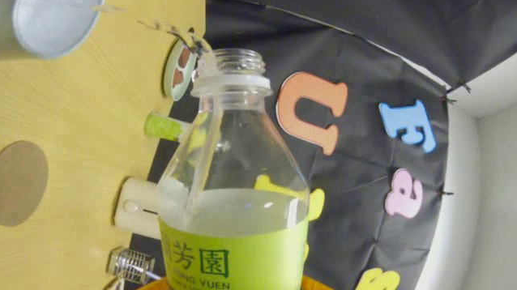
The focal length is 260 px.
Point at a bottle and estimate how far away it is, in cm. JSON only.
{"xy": [233, 224], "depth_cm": 8.4}
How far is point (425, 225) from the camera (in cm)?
103.3
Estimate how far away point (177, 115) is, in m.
0.83
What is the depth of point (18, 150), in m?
0.22
